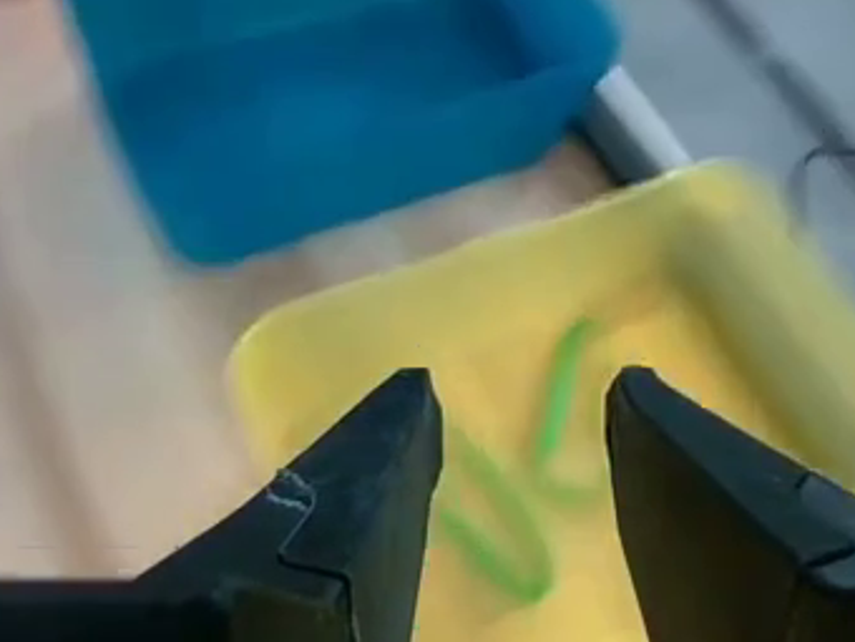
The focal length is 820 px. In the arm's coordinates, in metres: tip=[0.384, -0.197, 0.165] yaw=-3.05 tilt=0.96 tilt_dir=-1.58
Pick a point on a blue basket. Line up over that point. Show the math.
Blue basket: at (345, 28)
Where the gripper would land: (413, 637)
Gap right in the image ≈ -0.041 m
Gap up in the image ≈ 0.253 m
Image right, in the arm's axes = (cos(yaw), sin(yaw)) = (cos(-3.05), sin(-3.05)) = (-0.996, -0.091)
Image up, in the arm's axes = (-sin(yaw), cos(yaw)) = (0.091, -0.996)
Move = gap right × image right + gap up × image up = -0.041 × (-0.996, -0.091) + 0.253 × (0.091, -0.996) = (0.064, -0.248) m
Target = tip + move = (0.384, -0.197) + (0.064, -0.248) = (0.448, -0.445) m
Length of the move = √(0.064² + (-0.248)²) = 0.256 m
Lined up before the move (within 0.02 m)? 0.256 ≥ 0.02, so no
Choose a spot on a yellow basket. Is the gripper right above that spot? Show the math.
Yellow basket: at (715, 300)
Where the gripper would land: (413, 637)
Gap right in the image ≈ 0.109 m
Gap up in the image ≈ 0.118 m
Image right, in the arm's axes = (cos(yaw), sin(yaw)) = (cos(-3.05), sin(-3.05)) = (-0.996, -0.091)
Image up, in the arm's axes = (-sin(yaw), cos(yaw)) = (0.091, -0.996)
Move = gap right × image right + gap up × image up = 0.109 × (-0.996, -0.091) + 0.118 × (0.091, -0.996) = (-0.098, -0.127) m
Target = tip + move = (0.384, -0.197) + (-0.098, -0.127) = (0.286, -0.324) m
Length of the move = √((-0.098)² + (-0.127)²) = 0.160 m
Lined up (within 0.02 m)? 0.160 ≥ 0.02, so no
